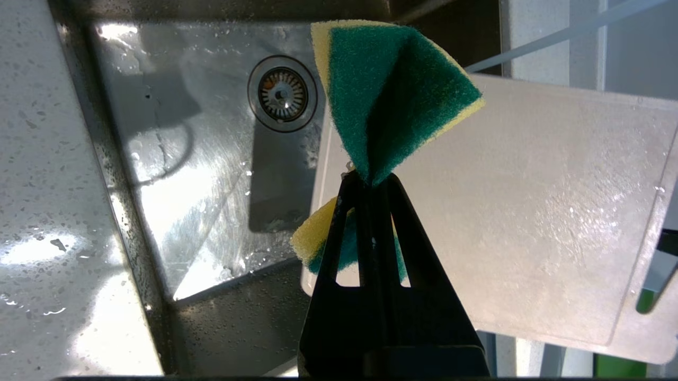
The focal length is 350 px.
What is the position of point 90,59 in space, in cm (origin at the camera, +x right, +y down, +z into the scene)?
(-27.9, -15.4, 38.3)

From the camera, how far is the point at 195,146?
45.4 centimetres

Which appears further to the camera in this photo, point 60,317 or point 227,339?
point 227,339

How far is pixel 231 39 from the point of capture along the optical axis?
463 mm

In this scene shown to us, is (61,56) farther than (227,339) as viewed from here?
No

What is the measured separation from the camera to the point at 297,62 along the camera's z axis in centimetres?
51.6

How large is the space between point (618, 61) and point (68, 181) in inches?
27.63

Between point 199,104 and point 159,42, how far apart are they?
3.29 inches

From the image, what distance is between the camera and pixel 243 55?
1.555 ft

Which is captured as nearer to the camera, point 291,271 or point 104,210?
point 104,210

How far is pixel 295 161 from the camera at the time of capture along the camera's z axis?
0.533 metres

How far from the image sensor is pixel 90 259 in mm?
239

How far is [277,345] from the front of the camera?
1.256 ft

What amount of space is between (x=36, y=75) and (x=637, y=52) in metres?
0.703

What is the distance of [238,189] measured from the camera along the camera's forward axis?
19.29 inches

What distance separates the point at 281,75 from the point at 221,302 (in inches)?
13.10

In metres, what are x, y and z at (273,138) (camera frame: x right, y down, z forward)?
(-0.098, -0.084, 0.510)

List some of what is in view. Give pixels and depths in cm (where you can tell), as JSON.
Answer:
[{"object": "board", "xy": [529, 212]}, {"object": "sink drain", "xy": [283, 94], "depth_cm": 51.0}]
